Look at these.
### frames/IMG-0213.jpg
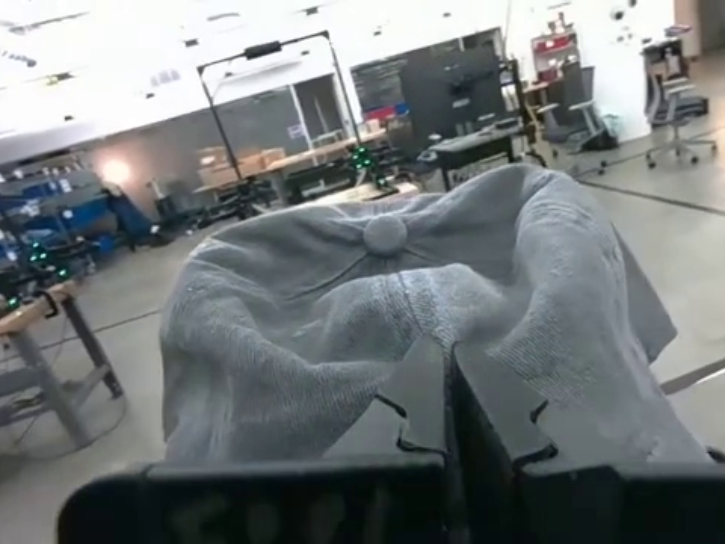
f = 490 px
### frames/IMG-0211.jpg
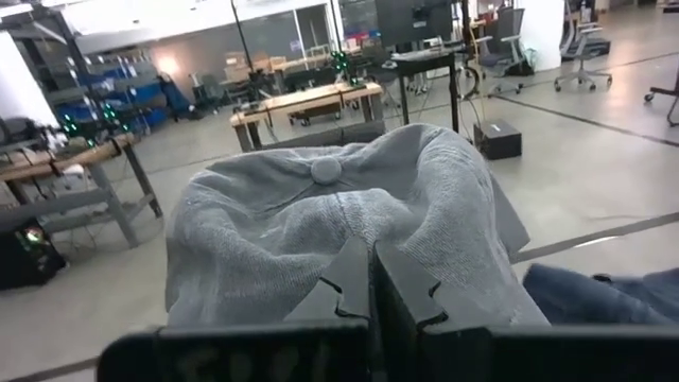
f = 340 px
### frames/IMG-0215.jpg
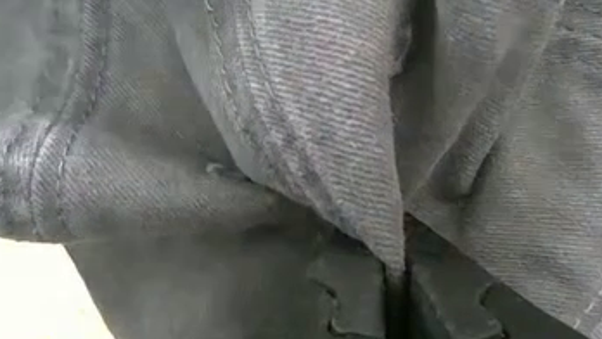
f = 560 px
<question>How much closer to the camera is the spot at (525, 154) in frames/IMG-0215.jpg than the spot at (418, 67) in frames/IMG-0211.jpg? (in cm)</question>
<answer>248.1 cm</answer>
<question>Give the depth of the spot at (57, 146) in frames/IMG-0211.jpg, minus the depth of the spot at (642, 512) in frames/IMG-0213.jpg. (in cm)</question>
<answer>216.0 cm</answer>
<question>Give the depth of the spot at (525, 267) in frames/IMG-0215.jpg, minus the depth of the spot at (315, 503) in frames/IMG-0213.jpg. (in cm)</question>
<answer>7.9 cm</answer>
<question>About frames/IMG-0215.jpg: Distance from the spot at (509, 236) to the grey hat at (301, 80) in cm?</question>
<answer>5.6 cm</answer>
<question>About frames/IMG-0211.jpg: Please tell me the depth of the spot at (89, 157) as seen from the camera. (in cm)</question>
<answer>198.7 cm</answer>
